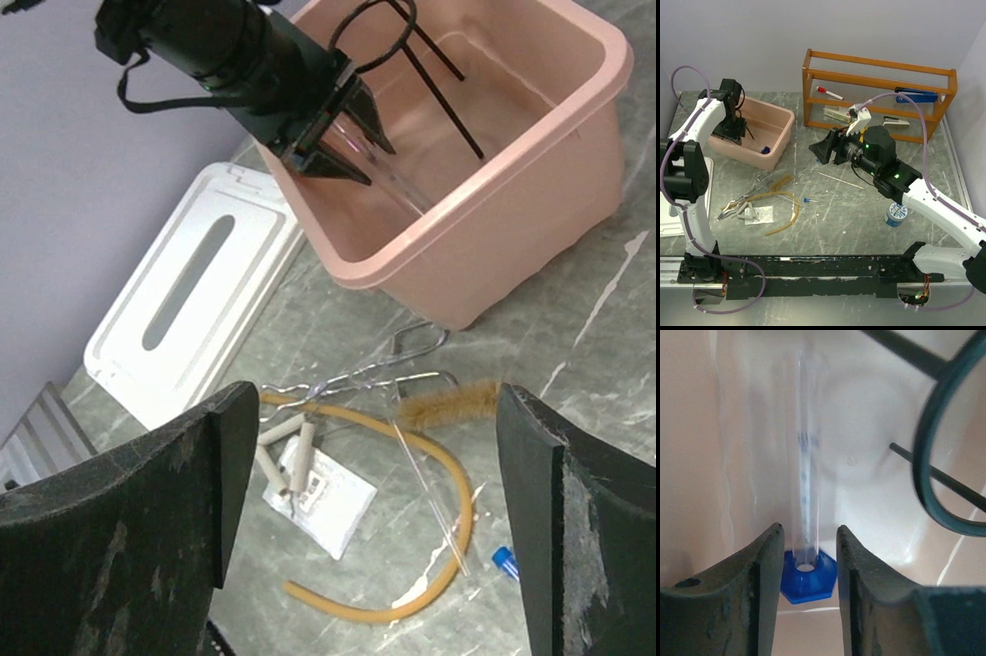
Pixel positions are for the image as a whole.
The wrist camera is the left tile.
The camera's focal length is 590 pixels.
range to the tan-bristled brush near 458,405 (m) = 0.410
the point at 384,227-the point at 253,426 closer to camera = point at 253,426
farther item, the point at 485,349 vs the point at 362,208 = point at 362,208
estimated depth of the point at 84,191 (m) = 0.692
